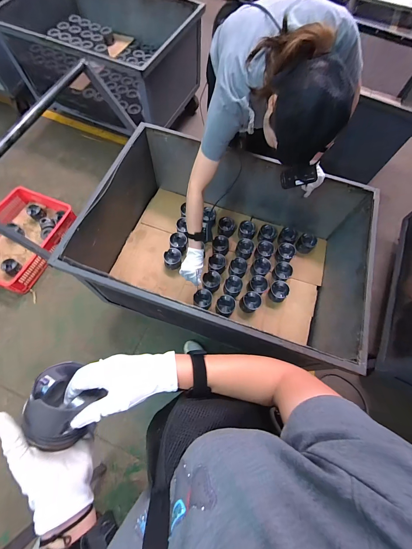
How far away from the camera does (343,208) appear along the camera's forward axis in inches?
44.23

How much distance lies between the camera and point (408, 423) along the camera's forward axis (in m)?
1.448

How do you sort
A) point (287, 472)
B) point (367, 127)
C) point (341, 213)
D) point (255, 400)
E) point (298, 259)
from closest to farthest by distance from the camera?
1. point (287, 472)
2. point (255, 400)
3. point (341, 213)
4. point (298, 259)
5. point (367, 127)

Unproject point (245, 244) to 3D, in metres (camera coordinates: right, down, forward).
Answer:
(0.200, -0.151, 1.238)

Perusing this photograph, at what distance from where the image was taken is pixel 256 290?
1178 millimetres

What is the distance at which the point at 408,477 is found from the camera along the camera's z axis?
16.6cm

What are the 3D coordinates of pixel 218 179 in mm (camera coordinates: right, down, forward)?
(62, -457, 1182)

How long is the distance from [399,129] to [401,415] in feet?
5.262

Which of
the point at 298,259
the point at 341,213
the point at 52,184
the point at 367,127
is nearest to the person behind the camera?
the point at 341,213

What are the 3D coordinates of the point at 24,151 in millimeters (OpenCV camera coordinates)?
(-1322, -898, 1787)

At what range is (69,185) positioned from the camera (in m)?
1.769

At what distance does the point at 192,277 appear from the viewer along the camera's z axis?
985 mm

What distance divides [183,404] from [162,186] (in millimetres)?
1320

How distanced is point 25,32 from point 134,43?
0.690m

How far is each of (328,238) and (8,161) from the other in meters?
2.185

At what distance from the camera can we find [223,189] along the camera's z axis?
1195 millimetres

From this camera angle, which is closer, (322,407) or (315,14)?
(322,407)

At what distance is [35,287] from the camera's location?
1461mm

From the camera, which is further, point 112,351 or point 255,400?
point 112,351

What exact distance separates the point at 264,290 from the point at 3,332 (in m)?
1.454

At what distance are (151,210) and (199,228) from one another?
22.19 inches

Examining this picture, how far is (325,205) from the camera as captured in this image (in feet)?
3.830

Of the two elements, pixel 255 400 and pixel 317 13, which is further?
pixel 317 13
